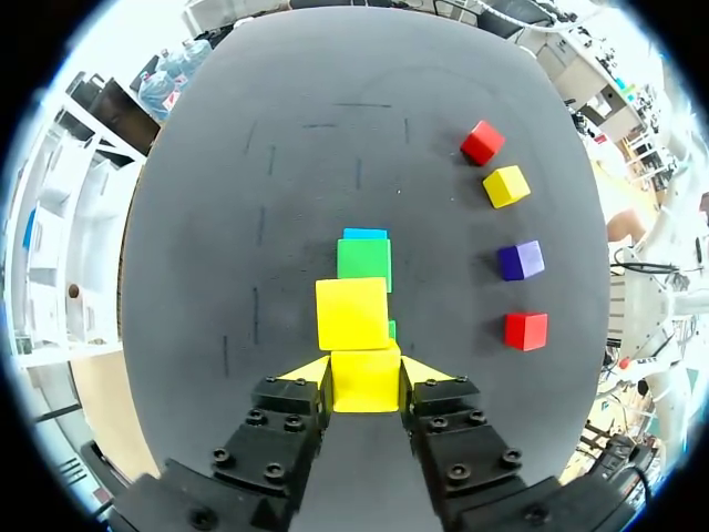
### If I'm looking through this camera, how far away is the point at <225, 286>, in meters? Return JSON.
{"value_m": 0.179}

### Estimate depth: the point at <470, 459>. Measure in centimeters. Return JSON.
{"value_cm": 4.3}

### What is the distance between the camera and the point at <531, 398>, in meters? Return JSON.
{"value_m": 0.181}

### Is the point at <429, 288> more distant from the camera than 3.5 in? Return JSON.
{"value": true}

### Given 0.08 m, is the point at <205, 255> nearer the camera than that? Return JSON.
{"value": false}

